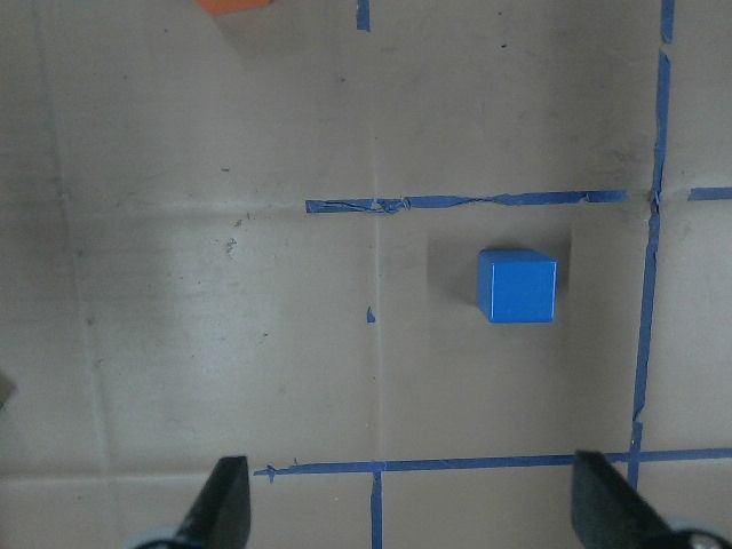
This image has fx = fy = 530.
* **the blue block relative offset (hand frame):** right: 100 millimeters, then up: 27 millimeters, then forward: 245 millimeters
